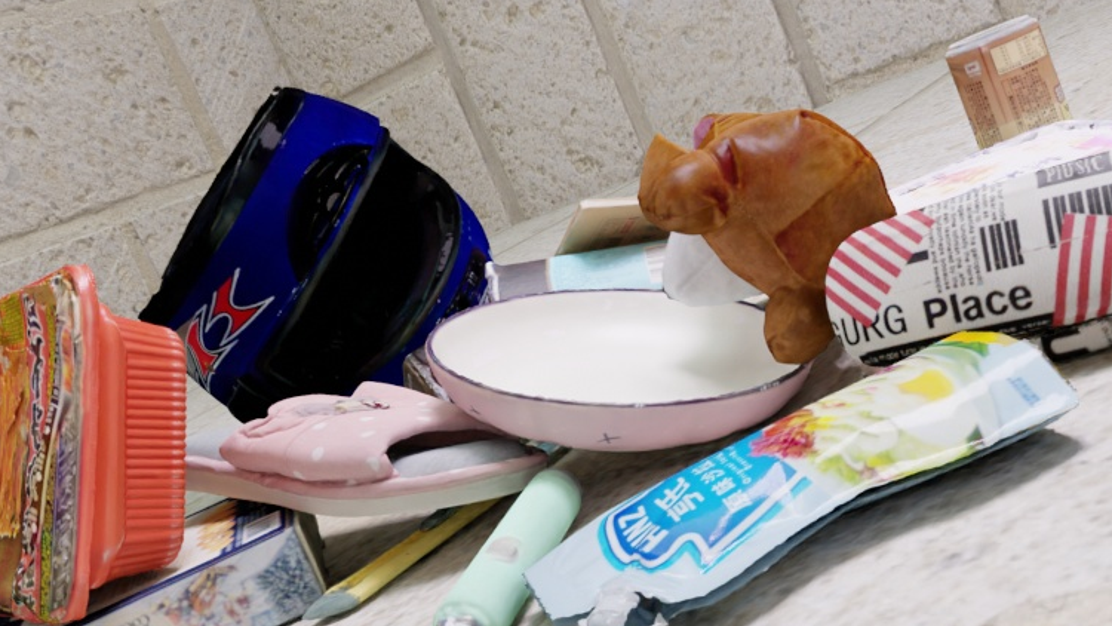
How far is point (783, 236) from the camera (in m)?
0.617
